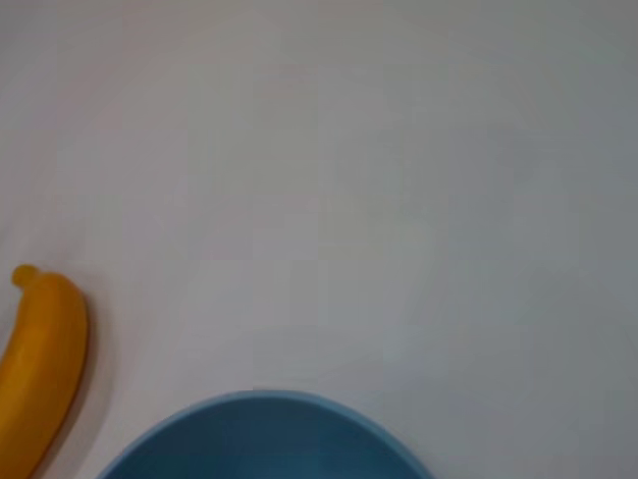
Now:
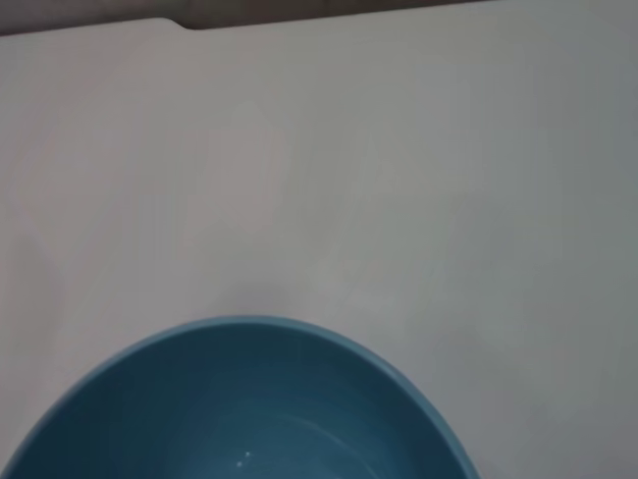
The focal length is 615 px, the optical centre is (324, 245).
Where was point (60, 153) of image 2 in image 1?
[114, 88]
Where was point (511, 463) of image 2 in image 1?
[582, 442]
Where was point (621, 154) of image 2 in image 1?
out of view
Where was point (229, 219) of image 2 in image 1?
[290, 169]
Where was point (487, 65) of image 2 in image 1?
[574, 16]
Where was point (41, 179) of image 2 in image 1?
[95, 115]
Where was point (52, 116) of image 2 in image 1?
[105, 48]
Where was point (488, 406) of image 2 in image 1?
[561, 383]
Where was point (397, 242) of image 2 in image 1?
[469, 204]
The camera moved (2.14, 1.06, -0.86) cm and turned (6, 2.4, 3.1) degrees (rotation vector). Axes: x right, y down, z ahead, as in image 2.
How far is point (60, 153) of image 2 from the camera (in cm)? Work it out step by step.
Match in image 1: (114, 88)
Lens distortion: small
With the camera's turn undone = (114, 88) rotated by (-6, -2.4, -3.1) degrees = (83, 165)
Shift in x = 83 − 60 = 23 px
Pixels from centre = 83 − 324 = -241 px
Depth = (focal length × move right − pixels from centre × move ahead) ÷ shift = (615 × 2.14 − (-241) × (-0.86)) ÷ 23 = (1316.1 − 207.26) ÷ 23 = 1108.84 ÷ 23 = 48.2 cm
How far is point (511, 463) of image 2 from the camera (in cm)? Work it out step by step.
Match in image 1: (582, 442)
Lens distortion: small
With the camera's turn undone = (582, 442) rotated by (-6, -2.4, -3.1) degrees = (574, 497)
Shift in x = 574 − 511 = 63 px
Pixels from centre = 574 − 324 = 250 px
Depth = (focal length × move right − pixels from centre × move ahead) ÷ shift = (615 × 2.14 − 250 × (-0.86)) ÷ 63 = (1316.1 − (-215)) ÷ 63 = 1531.1 ÷ 63 = 24.3 cm
